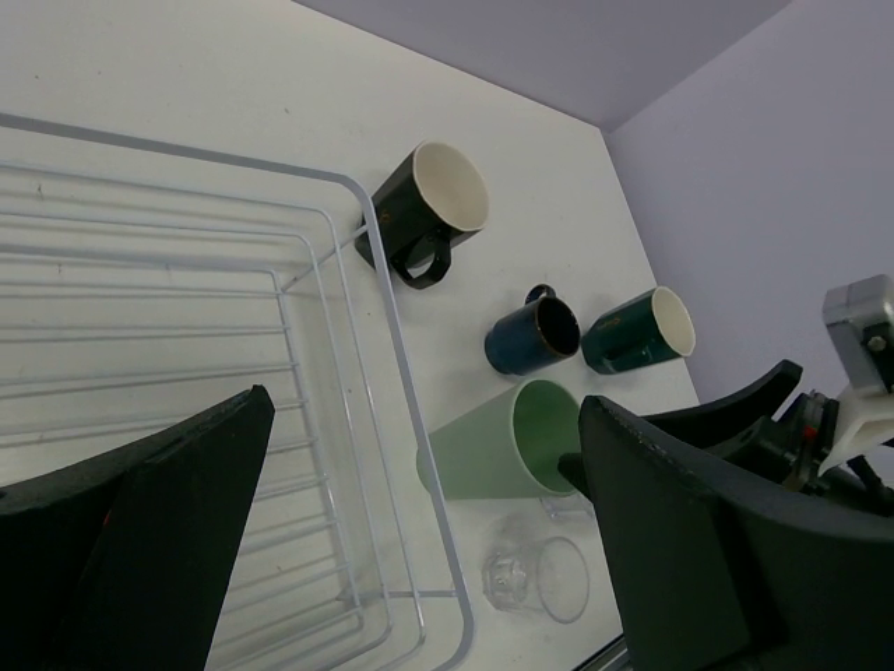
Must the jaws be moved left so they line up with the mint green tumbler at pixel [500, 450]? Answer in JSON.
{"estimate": false}

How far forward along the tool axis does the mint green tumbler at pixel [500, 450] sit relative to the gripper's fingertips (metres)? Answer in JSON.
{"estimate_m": 0.098}

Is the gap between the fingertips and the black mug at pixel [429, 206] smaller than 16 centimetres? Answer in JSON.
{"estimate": false}

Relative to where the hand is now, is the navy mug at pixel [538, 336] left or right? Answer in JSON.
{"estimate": "right"}

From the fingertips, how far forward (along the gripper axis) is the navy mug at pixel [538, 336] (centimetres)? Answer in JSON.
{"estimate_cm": 24.2}

